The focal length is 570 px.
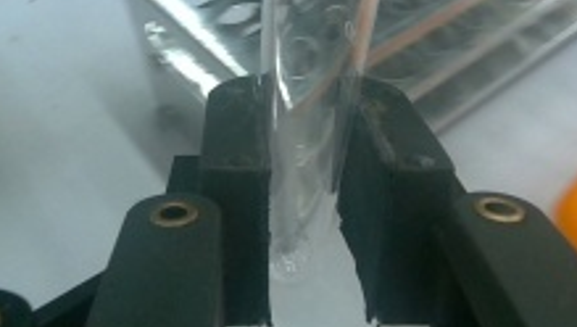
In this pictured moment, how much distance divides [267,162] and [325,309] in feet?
0.437

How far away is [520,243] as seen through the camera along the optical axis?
6.9 centimetres

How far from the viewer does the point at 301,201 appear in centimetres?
9.5

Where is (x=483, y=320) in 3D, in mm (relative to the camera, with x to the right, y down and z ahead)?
(21, 17, 64)

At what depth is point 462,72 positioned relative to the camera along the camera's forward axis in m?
0.240

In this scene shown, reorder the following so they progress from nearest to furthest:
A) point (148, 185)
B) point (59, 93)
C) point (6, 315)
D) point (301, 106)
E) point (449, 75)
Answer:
point (6, 315) < point (301, 106) < point (449, 75) < point (148, 185) < point (59, 93)

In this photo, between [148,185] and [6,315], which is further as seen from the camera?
[148,185]

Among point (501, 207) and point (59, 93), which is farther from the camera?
point (59, 93)

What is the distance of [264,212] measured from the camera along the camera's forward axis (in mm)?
79

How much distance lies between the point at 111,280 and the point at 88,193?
188mm

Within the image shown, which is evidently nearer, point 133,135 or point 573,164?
point 573,164

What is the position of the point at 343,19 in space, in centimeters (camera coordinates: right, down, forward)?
(0.7, -1.8, 7.3)

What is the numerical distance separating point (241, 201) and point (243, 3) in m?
0.133

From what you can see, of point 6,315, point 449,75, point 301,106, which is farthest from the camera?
point 449,75

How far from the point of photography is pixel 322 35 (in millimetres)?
74

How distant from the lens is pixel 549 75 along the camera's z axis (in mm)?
271

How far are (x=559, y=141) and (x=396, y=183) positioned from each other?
0.645 feet

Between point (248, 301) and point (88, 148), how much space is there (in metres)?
0.195

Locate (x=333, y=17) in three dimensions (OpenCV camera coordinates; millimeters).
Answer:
(6, -19, 72)

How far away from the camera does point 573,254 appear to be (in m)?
0.068

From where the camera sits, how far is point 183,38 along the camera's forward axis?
193 millimetres

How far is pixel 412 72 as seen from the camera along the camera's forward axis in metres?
0.213

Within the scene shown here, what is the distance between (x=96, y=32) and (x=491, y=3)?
205 millimetres
